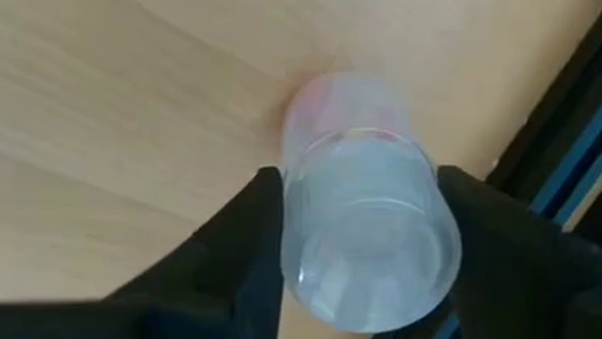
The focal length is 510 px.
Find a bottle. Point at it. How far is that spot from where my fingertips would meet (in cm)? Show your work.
Where the fingertips would meet: at (356, 200), depth ≈ 10.9 cm
Bottle: at (370, 234), depth ≈ 8.3 cm
Ahead = object depth − fingertip depth = 8.3 − 10.9 = -2.6 cm
Right of the fingertips ≈ 0.0 cm
Down from the fingertips ≈ 0.1 cm
Distance = √(ahead² + right² + down²) = √((-2.6)² + 0.0² + 0.1²) = 2.6 cm
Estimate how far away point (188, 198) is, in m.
0.140
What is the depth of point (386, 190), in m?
0.084
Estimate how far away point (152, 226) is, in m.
0.139
